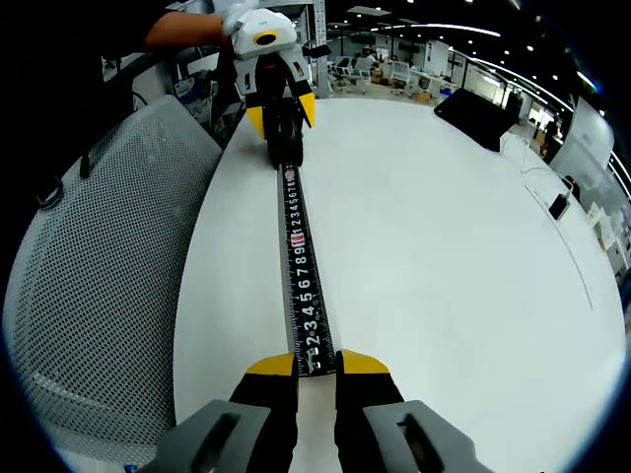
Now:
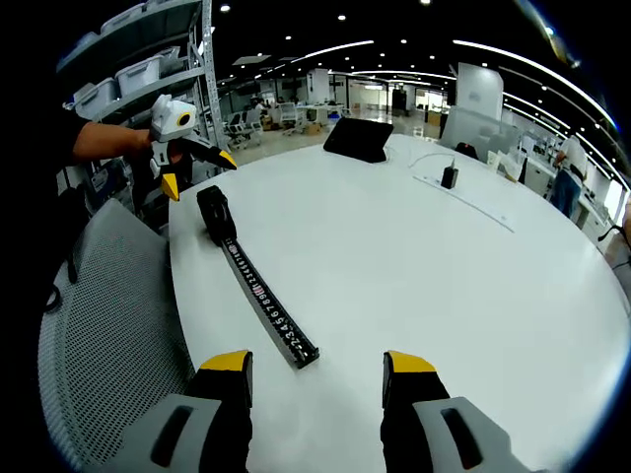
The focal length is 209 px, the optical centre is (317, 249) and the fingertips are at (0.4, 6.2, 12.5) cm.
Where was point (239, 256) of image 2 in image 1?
[293, 186]
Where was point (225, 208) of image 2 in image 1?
[295, 124]
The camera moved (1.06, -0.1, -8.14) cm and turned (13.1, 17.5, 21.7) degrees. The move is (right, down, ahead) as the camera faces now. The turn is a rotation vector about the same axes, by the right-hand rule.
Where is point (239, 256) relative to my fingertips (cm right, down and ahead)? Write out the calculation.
Match in image 1: (293, 186)
Lens distortion: too large to triangulate
Depth ≈ 27.8 cm
Right of the camera ≈ -11.0 cm
Down from the camera ≈ 1.0 cm
Offset = (right, down, depth) - fingertips = (-11.0, 1.0, 27.8) - (0.4, 6.2, 12.5) = (-11.4, -5.2, 15.3) cm
Between the fingers? no
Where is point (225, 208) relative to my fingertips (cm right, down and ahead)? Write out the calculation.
Match in image 1: (295, 124)
Lens distortion: too large to triangulate
Depth ≈ 30.5 cm
Right of the camera ≈ -14.7 cm
Down from the camera ≈ -6.6 cm
Offset = (right, down, depth) - fingertips = (-14.7, -6.6, 30.5) - (0.4, 6.2, 12.5) = (-15.1, -12.8, 18.0) cm
Between the fingers? no
